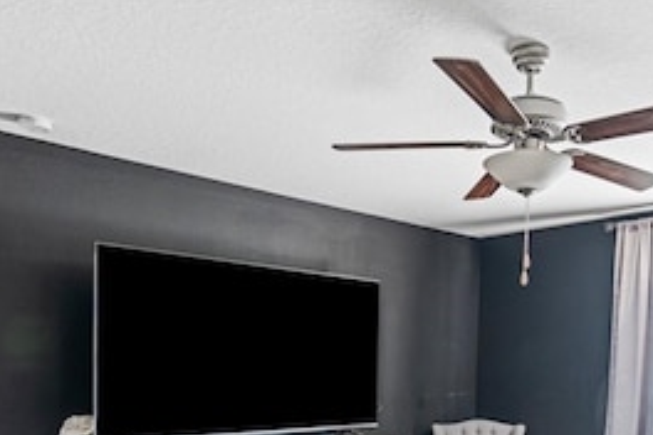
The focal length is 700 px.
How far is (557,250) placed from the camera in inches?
198

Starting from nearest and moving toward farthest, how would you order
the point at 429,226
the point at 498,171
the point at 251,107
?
the point at 498,171 < the point at 251,107 < the point at 429,226

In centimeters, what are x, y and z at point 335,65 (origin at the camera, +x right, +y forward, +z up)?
(6, 263, 51)

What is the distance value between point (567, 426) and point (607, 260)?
1233 millimetres

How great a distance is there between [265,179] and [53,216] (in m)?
1.11

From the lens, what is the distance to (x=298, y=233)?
4.72m

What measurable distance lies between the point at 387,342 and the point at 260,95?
8.42 feet

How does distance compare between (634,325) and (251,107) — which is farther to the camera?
(634,325)

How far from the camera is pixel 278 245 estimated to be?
4634 mm

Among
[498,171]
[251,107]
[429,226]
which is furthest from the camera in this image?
[429,226]

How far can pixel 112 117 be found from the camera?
343cm

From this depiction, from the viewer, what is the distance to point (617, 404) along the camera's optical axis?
4.30 metres

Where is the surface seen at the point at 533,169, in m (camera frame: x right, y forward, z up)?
(0.69, 2.29, 0.16)

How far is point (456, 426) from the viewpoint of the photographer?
4857 millimetres

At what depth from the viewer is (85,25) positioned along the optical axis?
8.31 ft

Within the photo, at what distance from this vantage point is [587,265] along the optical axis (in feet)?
15.7

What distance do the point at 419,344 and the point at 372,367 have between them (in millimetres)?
835

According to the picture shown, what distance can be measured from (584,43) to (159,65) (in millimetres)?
1494

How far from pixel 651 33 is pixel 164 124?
2.17 meters

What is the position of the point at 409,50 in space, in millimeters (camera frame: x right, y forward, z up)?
(297, 2449, 540)

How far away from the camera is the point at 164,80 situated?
2.93 metres

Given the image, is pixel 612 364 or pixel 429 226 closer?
pixel 612 364

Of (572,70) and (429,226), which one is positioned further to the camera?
(429,226)
